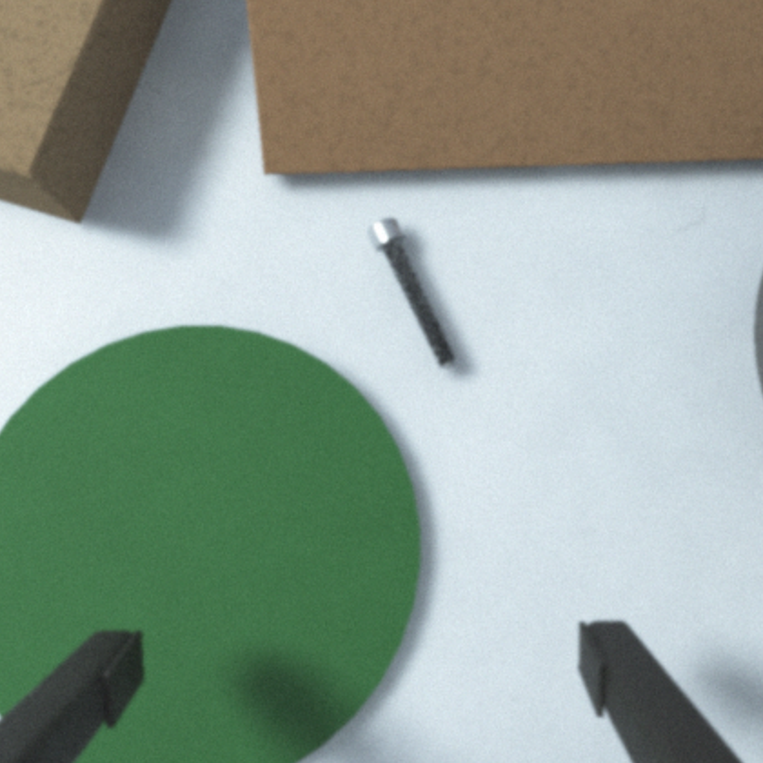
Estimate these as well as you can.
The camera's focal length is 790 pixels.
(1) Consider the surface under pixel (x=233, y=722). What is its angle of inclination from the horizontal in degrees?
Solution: 0
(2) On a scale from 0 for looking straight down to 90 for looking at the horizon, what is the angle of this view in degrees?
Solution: 9
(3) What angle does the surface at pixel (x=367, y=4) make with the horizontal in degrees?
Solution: 36
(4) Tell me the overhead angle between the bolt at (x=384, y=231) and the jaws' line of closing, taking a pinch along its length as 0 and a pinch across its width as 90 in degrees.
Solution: 65
